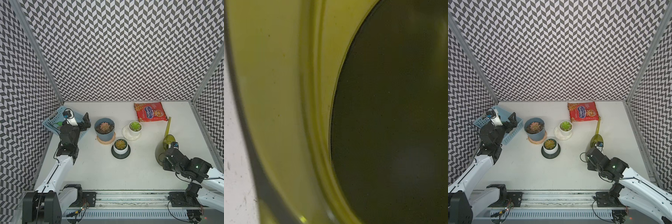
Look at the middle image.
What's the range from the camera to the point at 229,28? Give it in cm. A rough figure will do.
Close to 21 cm.

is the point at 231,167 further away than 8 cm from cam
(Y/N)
Y.

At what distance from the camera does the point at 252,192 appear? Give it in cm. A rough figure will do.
Its depth is about 20 cm.

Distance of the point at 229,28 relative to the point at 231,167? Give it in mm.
I get 88 mm.

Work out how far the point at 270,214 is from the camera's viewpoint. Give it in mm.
187 mm, roughly.

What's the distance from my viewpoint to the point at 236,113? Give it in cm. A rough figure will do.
Approximately 22 cm.

